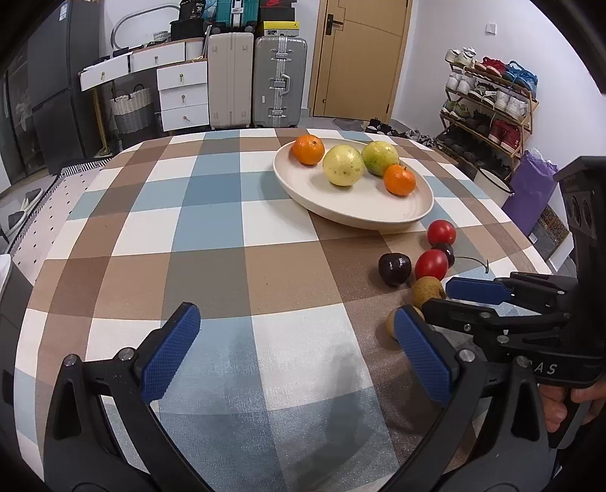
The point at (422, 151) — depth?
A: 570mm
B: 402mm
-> A
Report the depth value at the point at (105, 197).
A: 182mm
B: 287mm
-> B
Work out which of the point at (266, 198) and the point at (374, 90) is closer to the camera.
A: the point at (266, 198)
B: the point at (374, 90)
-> A
